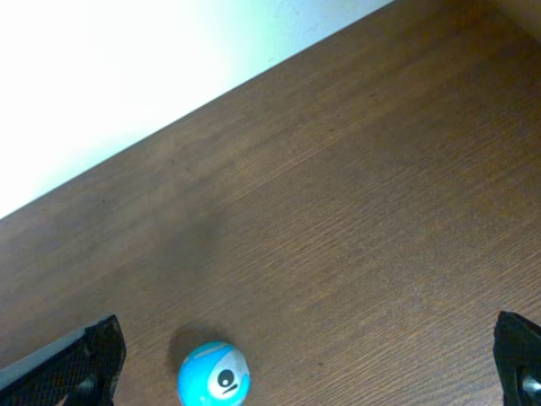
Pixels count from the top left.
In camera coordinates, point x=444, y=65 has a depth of 0.418 meters.
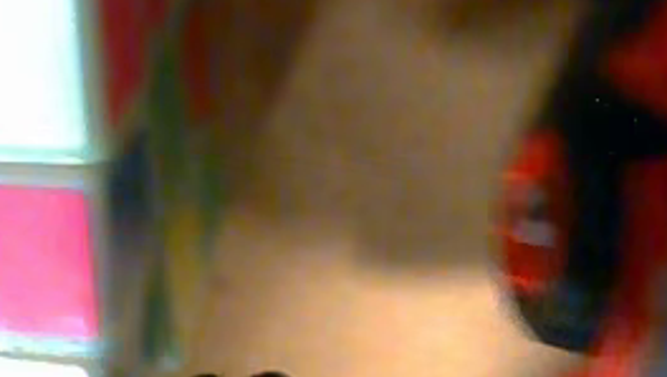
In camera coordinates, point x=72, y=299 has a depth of 0.071 meters.
